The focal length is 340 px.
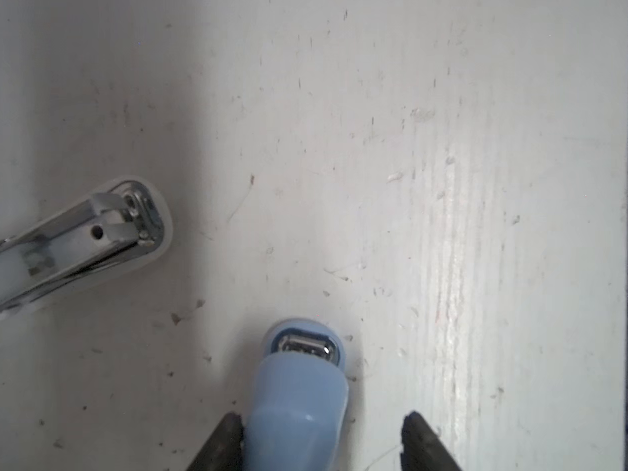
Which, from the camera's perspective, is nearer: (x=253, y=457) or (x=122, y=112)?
(x=253, y=457)

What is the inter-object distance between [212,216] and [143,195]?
0.89 inches

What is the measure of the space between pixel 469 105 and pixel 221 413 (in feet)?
0.439

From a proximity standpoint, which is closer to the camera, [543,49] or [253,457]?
[253,457]

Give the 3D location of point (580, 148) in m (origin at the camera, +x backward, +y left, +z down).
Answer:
(-0.117, -0.094, -0.029)

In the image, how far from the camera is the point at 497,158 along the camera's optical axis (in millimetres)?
117

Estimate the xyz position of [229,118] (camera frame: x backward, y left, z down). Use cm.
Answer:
(-11.8, 2.9, -3.8)

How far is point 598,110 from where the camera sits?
116mm

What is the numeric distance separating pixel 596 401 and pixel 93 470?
0.182 m

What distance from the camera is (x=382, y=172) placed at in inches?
4.64

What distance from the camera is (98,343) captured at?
0.399 feet

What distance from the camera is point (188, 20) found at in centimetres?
11.7

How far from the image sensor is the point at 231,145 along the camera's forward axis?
0.118 metres

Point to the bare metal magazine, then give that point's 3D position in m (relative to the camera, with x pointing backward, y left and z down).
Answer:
[50,249], at (-0.106, 0.081, 0.004)

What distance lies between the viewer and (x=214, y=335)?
0.121m

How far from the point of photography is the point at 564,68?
0.380 ft

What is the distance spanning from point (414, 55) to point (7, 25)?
14.1cm
